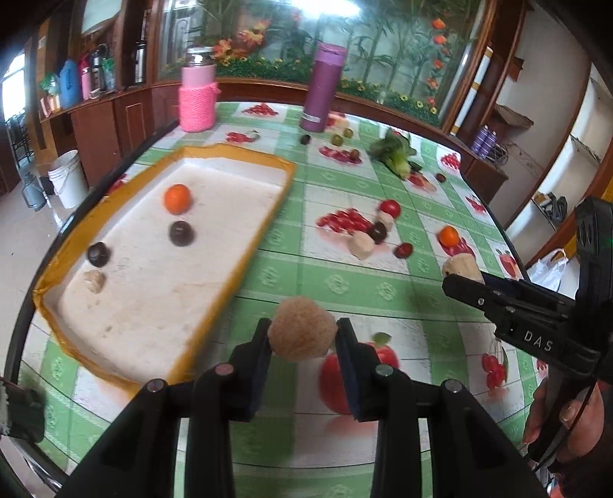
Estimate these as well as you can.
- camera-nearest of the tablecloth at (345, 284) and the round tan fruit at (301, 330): round tan fruit
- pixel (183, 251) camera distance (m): 0.219
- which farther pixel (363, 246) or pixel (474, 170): pixel (474, 170)
